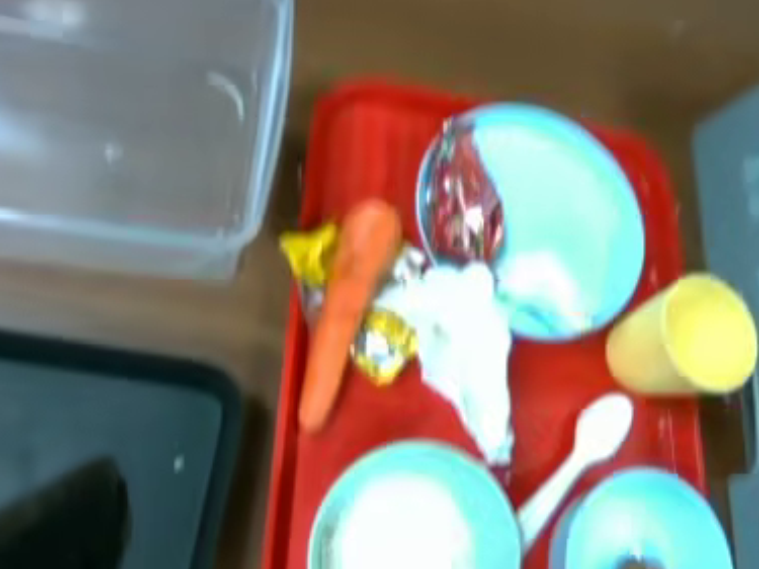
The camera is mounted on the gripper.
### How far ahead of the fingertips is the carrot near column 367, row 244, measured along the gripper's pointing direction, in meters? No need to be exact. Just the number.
0.31

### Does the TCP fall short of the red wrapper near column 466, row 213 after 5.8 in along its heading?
yes

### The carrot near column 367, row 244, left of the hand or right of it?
left

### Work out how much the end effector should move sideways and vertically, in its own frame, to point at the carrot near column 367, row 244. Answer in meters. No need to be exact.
0.05 left / 0.10 down

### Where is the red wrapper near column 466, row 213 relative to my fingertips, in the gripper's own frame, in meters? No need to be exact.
0.01 right / 0.10 down / 0.36 forward

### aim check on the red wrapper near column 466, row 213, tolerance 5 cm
no

